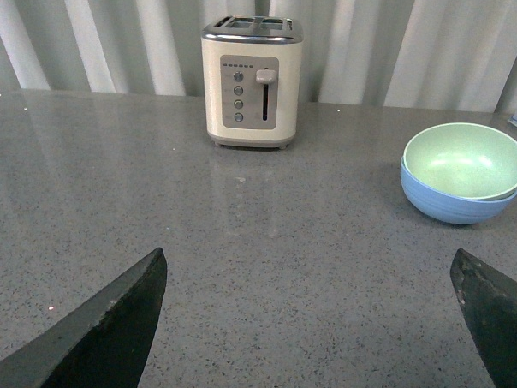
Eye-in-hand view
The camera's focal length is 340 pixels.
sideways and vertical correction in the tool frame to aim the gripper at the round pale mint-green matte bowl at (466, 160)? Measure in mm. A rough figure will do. right: 251 mm, down: 125 mm
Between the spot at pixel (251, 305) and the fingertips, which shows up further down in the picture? the spot at pixel (251, 305)
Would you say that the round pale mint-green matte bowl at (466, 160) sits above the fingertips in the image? yes
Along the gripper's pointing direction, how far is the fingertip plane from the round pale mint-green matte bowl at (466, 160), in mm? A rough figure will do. 335 mm
